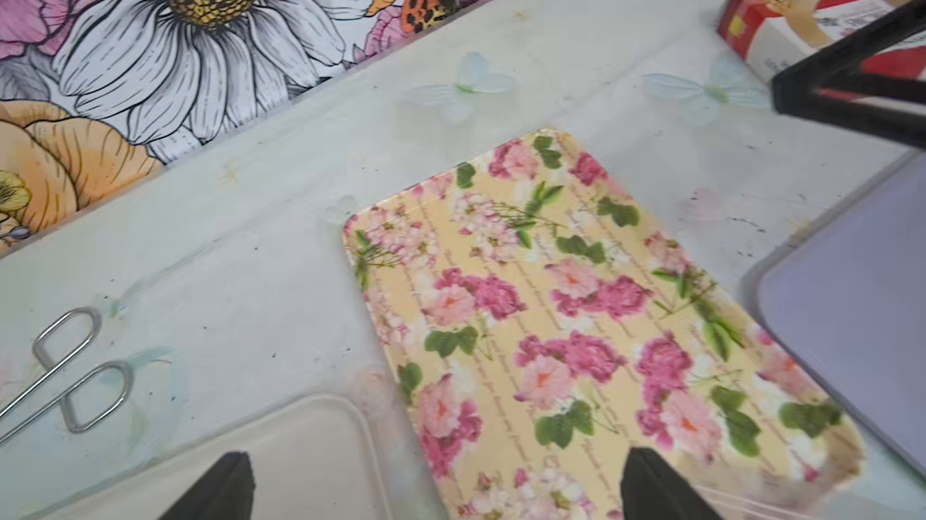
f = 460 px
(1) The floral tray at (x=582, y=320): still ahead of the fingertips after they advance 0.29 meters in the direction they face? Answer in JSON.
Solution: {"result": false}
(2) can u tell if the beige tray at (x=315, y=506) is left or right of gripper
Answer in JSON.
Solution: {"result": "left"}
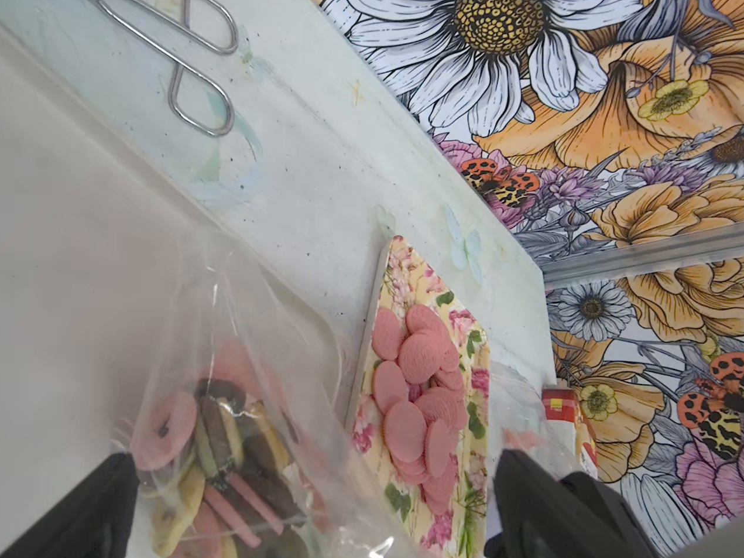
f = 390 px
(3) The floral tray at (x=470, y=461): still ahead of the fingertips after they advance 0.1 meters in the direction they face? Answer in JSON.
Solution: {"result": true}
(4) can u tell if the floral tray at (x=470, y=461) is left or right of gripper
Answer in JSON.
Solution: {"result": "right"}
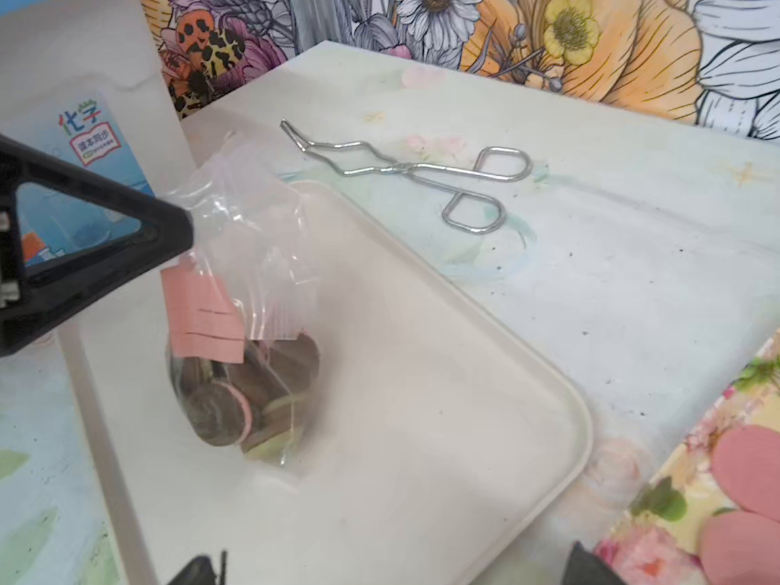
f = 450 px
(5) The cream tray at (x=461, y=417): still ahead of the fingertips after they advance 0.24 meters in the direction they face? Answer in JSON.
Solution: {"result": false}
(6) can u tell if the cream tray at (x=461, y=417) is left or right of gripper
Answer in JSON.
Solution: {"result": "right"}
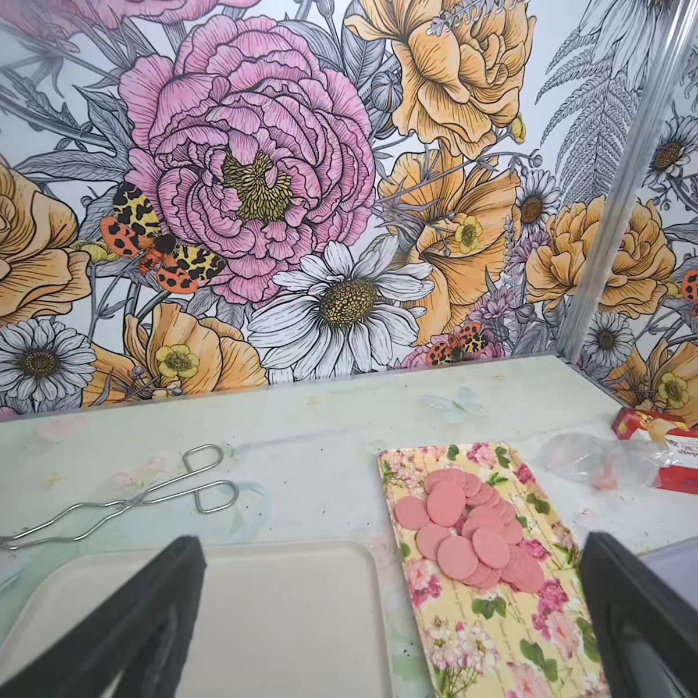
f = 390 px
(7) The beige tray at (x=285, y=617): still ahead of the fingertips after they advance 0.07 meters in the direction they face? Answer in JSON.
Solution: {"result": true}
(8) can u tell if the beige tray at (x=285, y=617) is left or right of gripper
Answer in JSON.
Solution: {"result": "left"}
